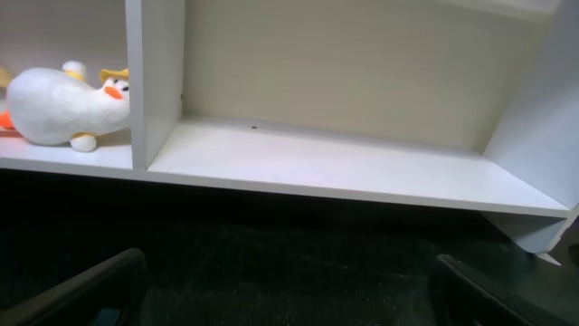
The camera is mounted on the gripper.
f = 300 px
- How much more distant than the point at <166, 287> is the point at <206, 225>? Use a full sentence.
- The camera's distance to the point at <206, 225> is greater than its distance to the point at <166, 287> by 94 mm.
- How much more distant than the point at <77, 49> is the point at <417, 118>? Use a full sentence.
- The camera's distance to the point at <417, 118> is greater than its distance to the point at <77, 49> by 105 mm.
- How much more distant than the point at <131, 80> is the point at <565, 226>? Use a full sentence.
- The camera's distance to the point at <565, 226> is greater than its distance to the point at <131, 80> by 129 mm.
- Camera-to-point at <135, 166> range? Use a full sentence.
- From the look of it, the point at <135, 166> is 306 mm from the camera.
- What's the length of the vector from the point at <135, 166> to the point at <166, 287>? Use a full sentence.
- Measured point to point, the point at <135, 166> and the point at <166, 287> are 127 mm apart.
- Using depth, how far is the point at <565, 226> from the point at <206, 225>? Use a full sentence.
- The segment joining the point at <565, 226> and the point at <206, 225> has a length of 487 mm.
